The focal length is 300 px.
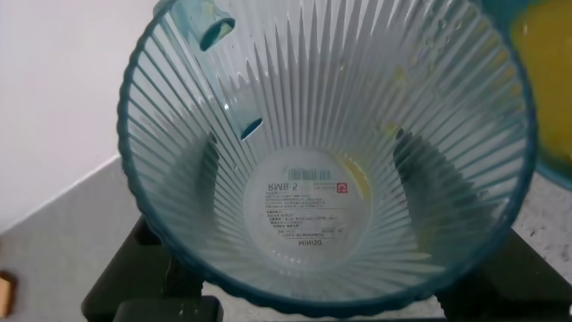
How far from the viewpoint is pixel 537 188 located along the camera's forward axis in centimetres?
25.3

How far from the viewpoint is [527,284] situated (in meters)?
0.067

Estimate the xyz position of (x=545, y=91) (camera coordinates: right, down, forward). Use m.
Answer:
(0.218, -0.059, 0.252)

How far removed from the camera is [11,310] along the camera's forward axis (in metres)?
0.704

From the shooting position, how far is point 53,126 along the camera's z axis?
1.465 ft

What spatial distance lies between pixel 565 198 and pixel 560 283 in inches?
9.49

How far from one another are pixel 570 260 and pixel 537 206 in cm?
4.4

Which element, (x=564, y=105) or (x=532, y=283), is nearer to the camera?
(x=532, y=283)

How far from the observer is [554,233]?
0.243m

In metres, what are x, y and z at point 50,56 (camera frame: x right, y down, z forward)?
(-0.265, -0.118, 0.332)

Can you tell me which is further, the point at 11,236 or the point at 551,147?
the point at 11,236

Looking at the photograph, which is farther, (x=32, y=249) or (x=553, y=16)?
(x=32, y=249)

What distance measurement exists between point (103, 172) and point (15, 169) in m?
0.137

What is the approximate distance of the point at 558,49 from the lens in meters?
0.253

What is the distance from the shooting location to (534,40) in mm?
260

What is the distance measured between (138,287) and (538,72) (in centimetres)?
32.9

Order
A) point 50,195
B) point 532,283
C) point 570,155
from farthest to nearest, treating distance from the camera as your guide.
1. point 50,195
2. point 570,155
3. point 532,283

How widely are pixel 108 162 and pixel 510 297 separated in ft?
2.144

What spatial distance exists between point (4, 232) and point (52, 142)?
530 mm

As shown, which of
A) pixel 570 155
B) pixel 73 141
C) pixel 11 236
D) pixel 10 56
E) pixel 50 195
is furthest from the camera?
pixel 11 236

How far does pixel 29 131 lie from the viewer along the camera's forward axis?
44.3 centimetres

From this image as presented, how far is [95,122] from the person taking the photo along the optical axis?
1.517ft

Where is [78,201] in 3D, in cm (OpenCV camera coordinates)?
(-43.5, 8.4, 62.3)
